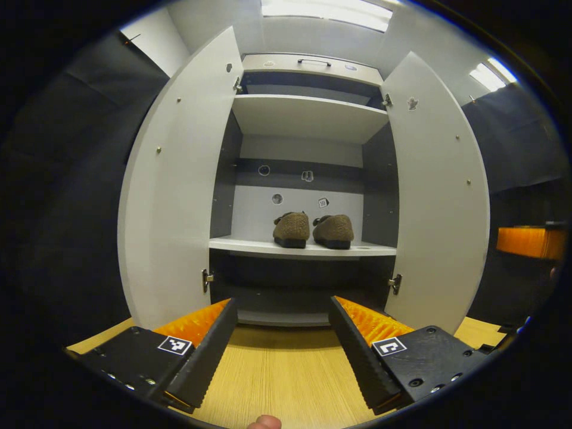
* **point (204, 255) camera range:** 38.5 centimetres
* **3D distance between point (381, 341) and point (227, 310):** 11.0 centimetres
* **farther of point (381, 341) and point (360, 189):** Point (360, 189)
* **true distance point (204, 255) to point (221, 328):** 31.5 centimetres
